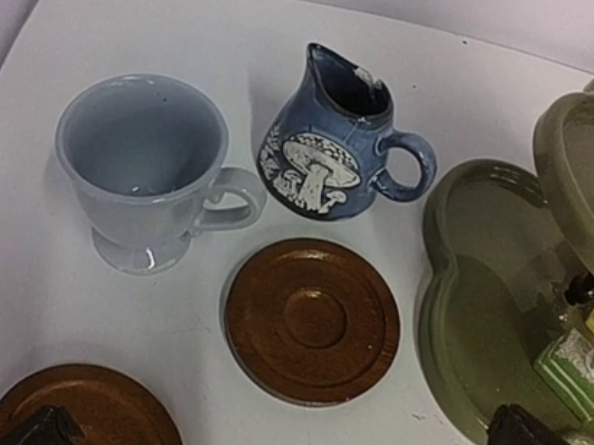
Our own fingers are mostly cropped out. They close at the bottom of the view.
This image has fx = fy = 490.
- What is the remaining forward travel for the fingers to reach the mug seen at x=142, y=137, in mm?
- The fingertips would draw level with the mug seen at x=142, y=137 after a forward move of 206 millimetres.
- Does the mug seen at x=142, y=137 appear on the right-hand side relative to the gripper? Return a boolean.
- false
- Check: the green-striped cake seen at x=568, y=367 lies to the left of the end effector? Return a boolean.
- false
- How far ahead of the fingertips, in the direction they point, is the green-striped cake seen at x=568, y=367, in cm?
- Ignoring sideways offset, the green-striped cake seen at x=568, y=367 is ahead of the fingertips along the gripper's axis by 14.1 centimetres.
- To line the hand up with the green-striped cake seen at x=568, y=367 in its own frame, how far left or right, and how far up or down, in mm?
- In the gripper's own frame, pointing the fingers straight at the green-striped cake seen at x=568, y=367 calls for a shift of 194 millimetres right and 144 millimetres down.
